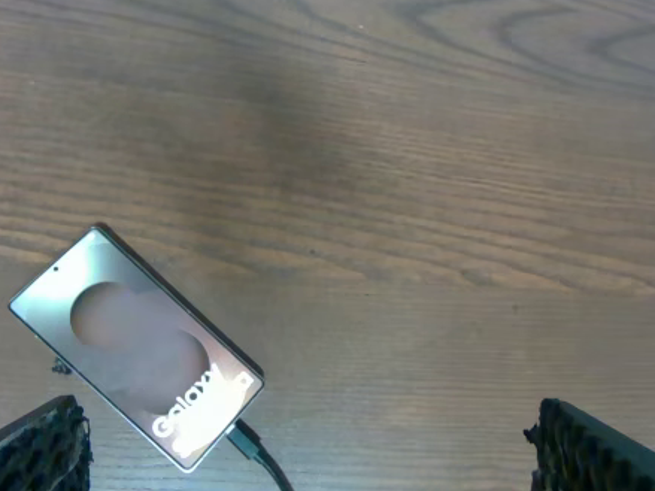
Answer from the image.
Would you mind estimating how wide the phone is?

8.2 centimetres.

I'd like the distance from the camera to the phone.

32.9 centimetres.

